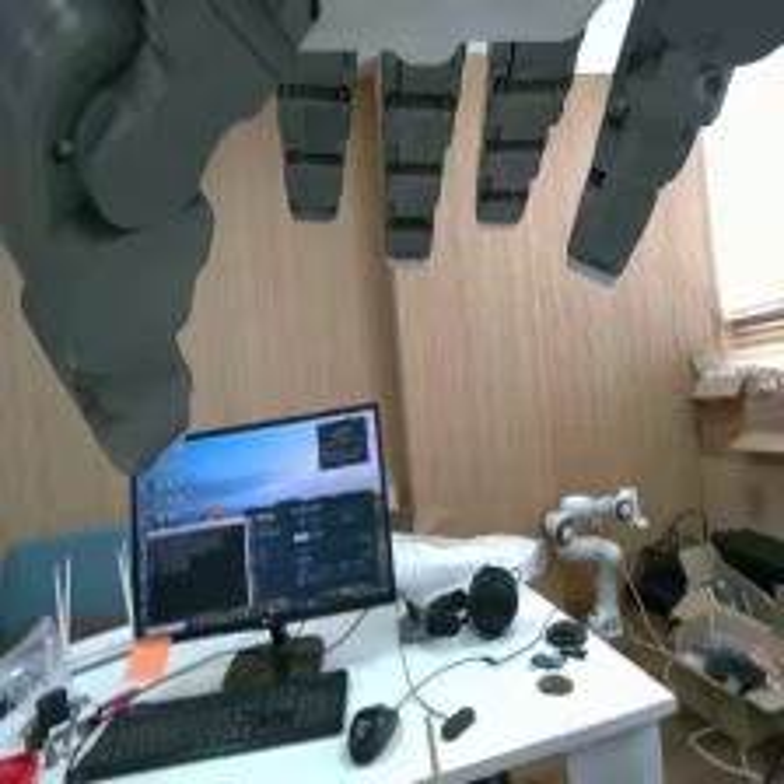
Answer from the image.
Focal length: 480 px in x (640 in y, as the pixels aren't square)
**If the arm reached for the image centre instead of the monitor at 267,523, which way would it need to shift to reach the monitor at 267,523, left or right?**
left

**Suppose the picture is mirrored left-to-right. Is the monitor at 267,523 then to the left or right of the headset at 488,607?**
right

